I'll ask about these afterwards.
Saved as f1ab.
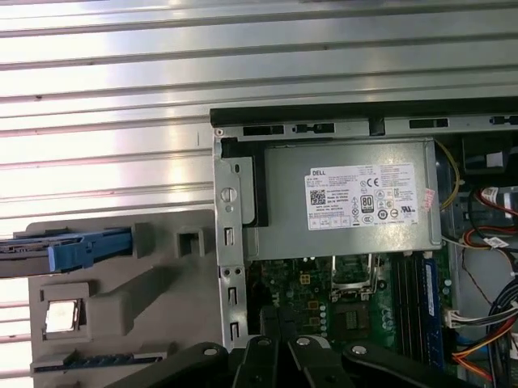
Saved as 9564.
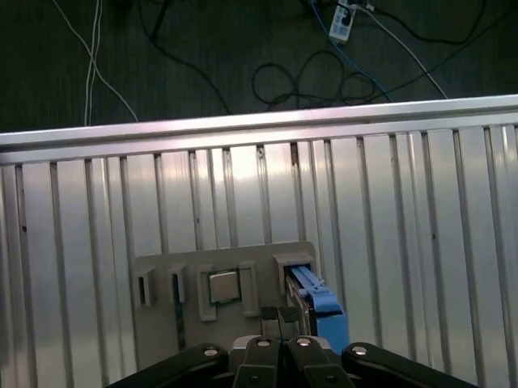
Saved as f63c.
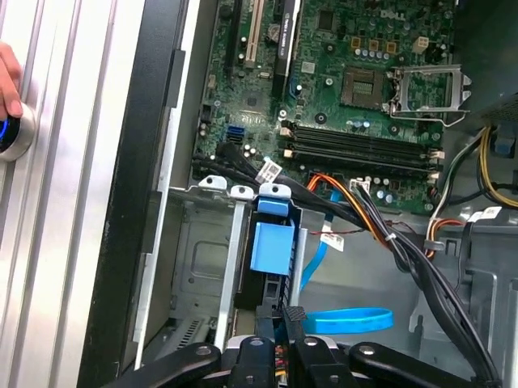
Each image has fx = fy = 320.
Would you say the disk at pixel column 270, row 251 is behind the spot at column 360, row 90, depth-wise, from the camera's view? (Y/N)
N
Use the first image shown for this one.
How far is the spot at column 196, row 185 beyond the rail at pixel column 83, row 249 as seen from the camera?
14.3 centimeters
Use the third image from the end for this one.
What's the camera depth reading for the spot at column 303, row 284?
35.0 centimeters
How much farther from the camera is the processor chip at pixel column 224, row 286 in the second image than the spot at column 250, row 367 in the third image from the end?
26.1 centimeters
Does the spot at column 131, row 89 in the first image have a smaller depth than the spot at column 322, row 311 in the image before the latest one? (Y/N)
N
